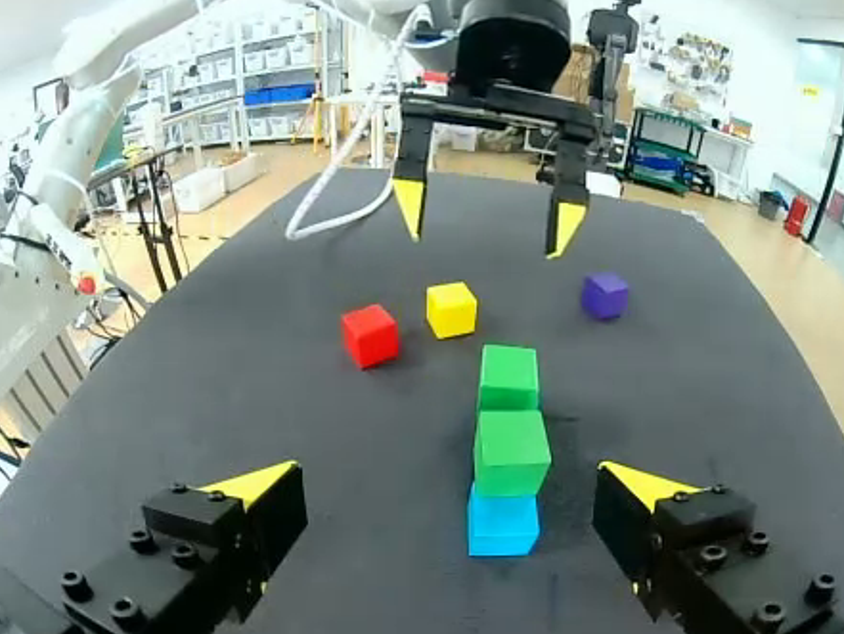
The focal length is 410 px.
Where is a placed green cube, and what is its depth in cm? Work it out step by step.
Location: (510, 447)
Opposite edges: (475, 452), (550, 452)
Size in pixels = 550 - 475 = 75 px
True size ≈ 3.2 cm
Depth = focal length × true size / size in pixels = 410 × 3.2 / 75 = 17.5 cm
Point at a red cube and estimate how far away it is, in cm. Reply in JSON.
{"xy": [368, 330], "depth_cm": 27.1}
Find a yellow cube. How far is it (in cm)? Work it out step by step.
Location: (448, 301)
Opposite edges: (451, 284), (451, 336)
Size in pixels = 336 - 284 = 52 px
True size ≈ 4.0 cm
Depth = focal length × true size / size in pixels = 410 × 4.0 / 52 = 31.5 cm
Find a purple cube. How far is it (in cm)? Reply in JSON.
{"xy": [607, 294], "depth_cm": 33.5}
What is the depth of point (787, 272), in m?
2.36
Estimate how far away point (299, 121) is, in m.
3.84
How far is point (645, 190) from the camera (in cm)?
336.7
